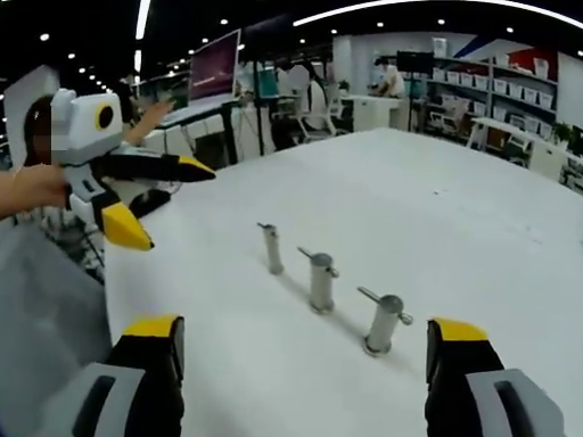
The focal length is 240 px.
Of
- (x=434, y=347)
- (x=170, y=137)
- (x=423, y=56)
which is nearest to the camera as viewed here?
(x=434, y=347)

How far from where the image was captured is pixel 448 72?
350.7 cm

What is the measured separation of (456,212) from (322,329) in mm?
333

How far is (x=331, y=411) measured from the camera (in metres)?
0.14

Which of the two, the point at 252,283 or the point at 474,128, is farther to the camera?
the point at 474,128

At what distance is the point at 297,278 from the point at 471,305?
21.0 cm

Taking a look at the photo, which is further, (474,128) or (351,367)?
(474,128)

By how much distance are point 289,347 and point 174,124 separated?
1.942 feet

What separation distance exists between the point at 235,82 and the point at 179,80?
16.809 feet

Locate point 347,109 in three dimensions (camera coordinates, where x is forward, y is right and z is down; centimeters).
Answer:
(343.3, 87.4, -170.6)

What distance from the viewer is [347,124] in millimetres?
3549

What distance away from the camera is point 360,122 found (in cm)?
328.2

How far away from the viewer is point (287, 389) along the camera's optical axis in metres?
0.16

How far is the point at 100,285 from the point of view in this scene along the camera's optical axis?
27.1cm

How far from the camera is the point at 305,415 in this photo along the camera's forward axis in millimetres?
139

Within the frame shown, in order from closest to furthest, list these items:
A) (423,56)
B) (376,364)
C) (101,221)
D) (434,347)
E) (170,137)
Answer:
(434,347)
(101,221)
(376,364)
(170,137)
(423,56)

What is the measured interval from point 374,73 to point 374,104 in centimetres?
270.9

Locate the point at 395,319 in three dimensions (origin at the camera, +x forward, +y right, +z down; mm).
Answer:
(157, 77, 76)

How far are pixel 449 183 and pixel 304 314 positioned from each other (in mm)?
469

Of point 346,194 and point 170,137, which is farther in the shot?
point 170,137

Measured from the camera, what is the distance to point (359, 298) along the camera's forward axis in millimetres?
240

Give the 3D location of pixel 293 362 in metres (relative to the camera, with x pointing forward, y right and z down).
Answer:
(0.183, 0.001, 0.126)

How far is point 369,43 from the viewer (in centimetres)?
457.7
